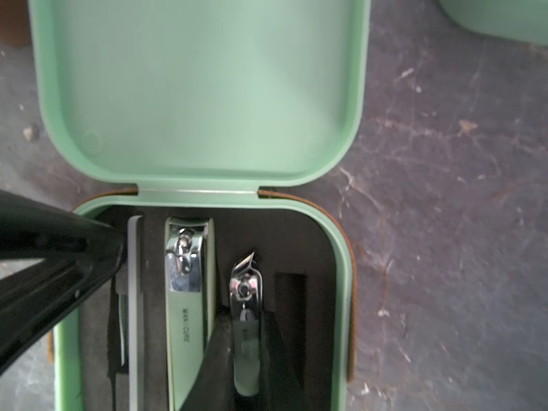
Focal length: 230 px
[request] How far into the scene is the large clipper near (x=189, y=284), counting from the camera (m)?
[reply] 0.082 meters or so.
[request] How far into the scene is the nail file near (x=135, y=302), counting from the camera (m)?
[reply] 0.085 meters or so.
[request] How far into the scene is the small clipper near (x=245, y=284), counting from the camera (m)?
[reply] 0.087 meters or so.
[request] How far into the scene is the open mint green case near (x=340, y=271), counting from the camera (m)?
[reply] 0.094 meters or so.
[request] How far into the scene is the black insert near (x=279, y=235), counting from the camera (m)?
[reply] 0.090 meters or so.
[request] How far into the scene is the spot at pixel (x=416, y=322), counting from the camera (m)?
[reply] 0.102 meters or so.
